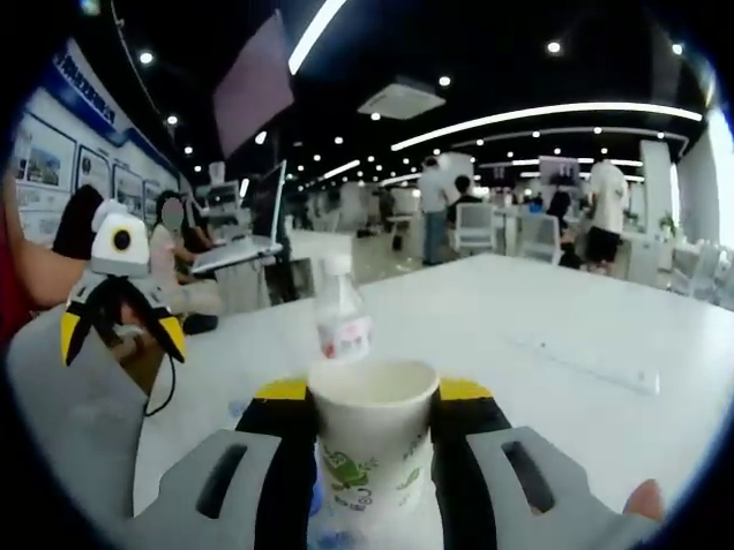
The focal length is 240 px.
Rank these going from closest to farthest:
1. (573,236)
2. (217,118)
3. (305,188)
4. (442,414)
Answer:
(442,414) → (217,118) → (573,236) → (305,188)

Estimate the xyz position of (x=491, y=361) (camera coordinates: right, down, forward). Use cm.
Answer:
(18.0, 12.7, 30.9)

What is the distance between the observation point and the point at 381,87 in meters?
2.392

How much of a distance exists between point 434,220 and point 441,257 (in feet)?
1.790

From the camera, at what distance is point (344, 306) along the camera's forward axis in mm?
245

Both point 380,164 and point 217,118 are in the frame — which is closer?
point 217,118

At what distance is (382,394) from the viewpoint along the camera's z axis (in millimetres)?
83

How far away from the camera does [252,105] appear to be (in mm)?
567

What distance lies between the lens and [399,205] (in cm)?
505.1

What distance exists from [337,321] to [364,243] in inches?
209.48

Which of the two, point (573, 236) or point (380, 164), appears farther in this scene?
point (380, 164)

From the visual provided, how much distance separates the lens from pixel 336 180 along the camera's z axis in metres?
4.896

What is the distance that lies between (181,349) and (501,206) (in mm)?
3631

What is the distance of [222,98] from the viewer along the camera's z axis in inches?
26.30

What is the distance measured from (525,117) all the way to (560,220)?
10.047 ft

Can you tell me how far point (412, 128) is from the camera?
416.4cm

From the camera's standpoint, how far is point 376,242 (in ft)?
17.770

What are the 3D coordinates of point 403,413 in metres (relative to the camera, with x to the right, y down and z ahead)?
(0.012, 0.048, 0.075)

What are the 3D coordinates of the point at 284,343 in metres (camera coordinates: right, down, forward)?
(-0.151, 0.125, 0.420)

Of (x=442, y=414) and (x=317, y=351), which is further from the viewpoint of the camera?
(x=317, y=351)

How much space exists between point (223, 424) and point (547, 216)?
8.212 ft

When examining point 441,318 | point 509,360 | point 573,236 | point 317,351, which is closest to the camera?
point 509,360

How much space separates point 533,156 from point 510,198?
2397mm
